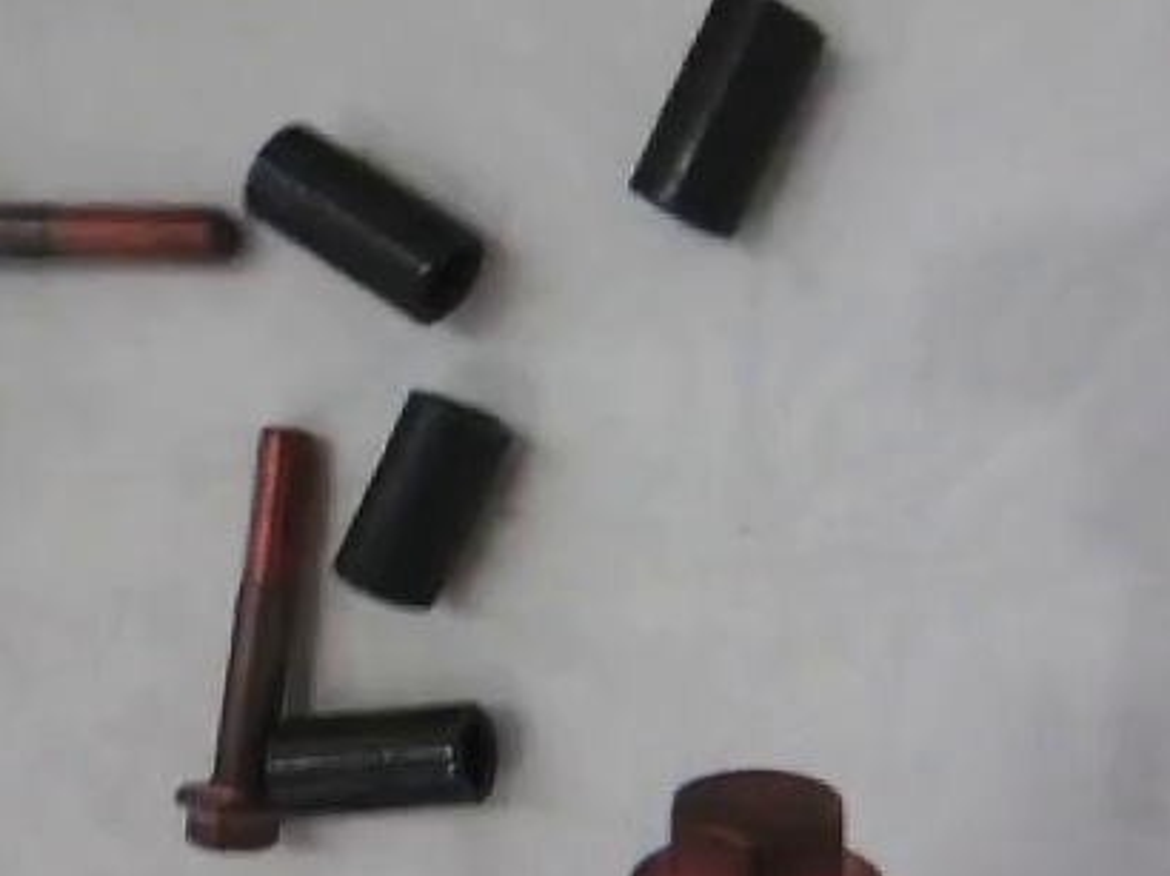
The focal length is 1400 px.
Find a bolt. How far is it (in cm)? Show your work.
Position in the image: (229, 814)
Opposite edges: (224, 847), (272, 428)
Size in the image = sqrt((272 - 224)^2 + (847 - 428)^2) = 422 px
Actual size: about 7.1 cm
Distance from the camera = focal length * actual size / size in the image = 1400 * 7.1 / 422 = 23.6 cm
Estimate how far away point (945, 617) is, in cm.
22.7
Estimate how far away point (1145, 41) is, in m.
0.210
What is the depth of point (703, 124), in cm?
20.9
